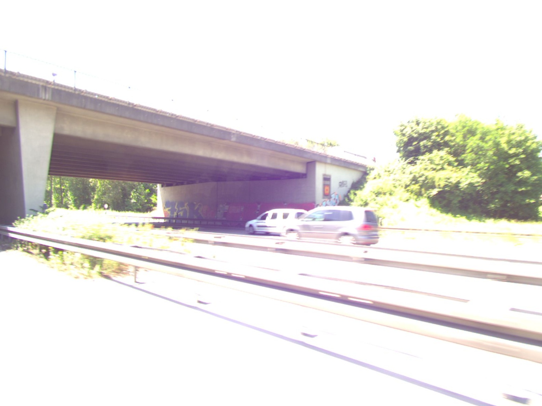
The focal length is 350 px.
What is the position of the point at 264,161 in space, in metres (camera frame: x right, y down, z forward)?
(-0.47, -3.20, 27.58)

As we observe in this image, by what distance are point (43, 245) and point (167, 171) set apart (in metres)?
23.2

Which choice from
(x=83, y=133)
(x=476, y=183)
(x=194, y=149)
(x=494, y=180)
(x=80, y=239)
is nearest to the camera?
(x=80, y=239)

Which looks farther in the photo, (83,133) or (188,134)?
(188,134)

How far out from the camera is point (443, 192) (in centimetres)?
3224

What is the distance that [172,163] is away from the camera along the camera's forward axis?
2774cm

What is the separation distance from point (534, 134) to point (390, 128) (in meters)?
14.0

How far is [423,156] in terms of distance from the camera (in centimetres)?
3523

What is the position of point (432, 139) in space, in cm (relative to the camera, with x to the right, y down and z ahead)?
(1625, -623, 3460)

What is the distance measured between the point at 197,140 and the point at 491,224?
18092 mm

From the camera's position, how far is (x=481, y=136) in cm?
3493

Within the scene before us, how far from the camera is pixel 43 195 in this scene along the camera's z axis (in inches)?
620

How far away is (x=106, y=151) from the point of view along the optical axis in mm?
21273

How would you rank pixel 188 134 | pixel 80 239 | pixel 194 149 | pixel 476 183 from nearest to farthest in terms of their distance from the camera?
pixel 80 239 < pixel 188 134 < pixel 194 149 < pixel 476 183

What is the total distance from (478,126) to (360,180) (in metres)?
13.0

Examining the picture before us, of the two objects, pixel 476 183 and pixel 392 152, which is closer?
pixel 476 183

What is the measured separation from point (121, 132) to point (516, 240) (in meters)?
22.0

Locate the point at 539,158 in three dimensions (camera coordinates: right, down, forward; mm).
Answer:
(27380, -4440, 34692)

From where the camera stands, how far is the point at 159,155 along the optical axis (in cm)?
2365

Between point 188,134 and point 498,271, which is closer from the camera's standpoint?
point 498,271

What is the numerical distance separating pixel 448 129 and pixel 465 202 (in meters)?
7.78

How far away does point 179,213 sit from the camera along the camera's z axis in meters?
46.3

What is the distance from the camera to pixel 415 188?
32261 mm
